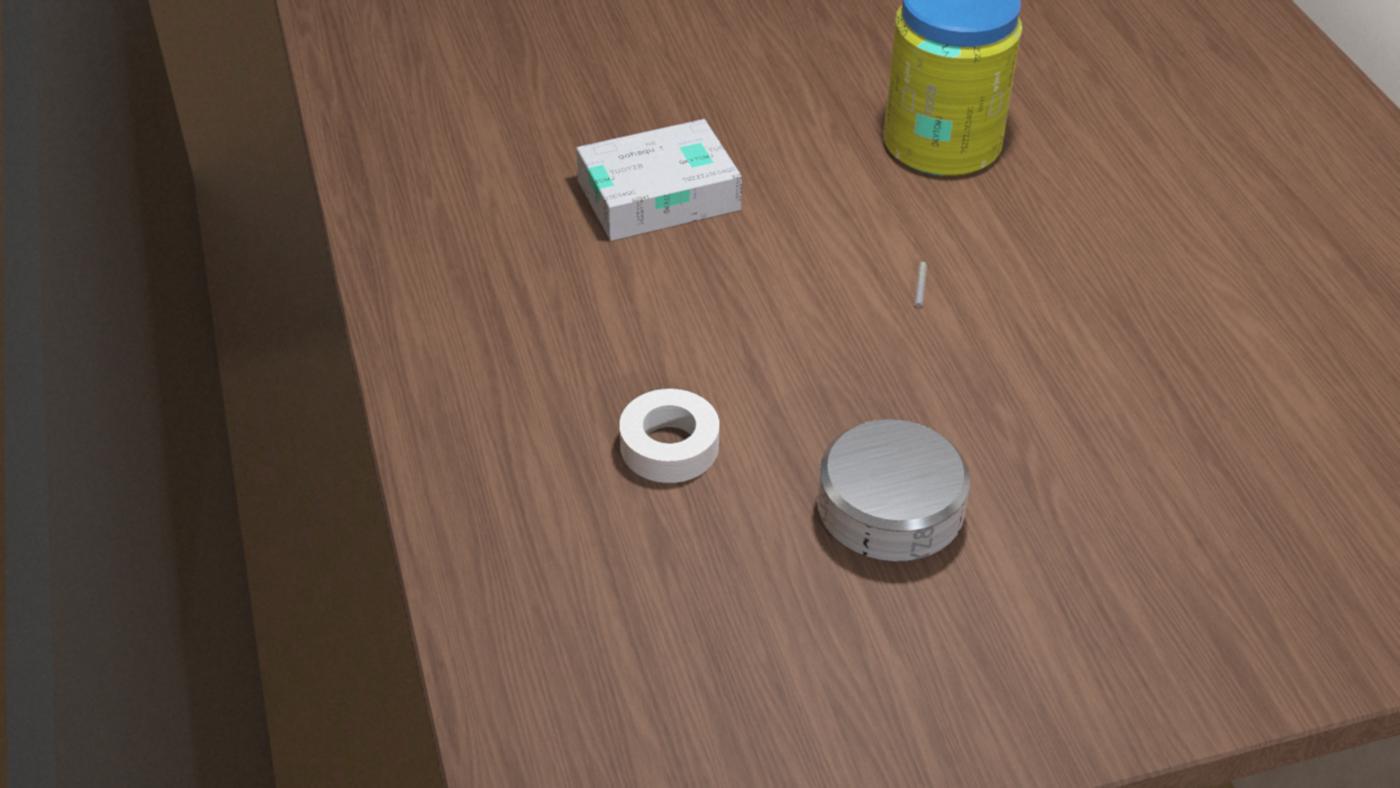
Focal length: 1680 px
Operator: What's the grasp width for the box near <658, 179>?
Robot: 10.2 centimetres
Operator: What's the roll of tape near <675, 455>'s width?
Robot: 5.8 centimetres
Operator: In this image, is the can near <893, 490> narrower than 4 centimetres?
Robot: no
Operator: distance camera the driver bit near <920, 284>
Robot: 110.8 centimetres
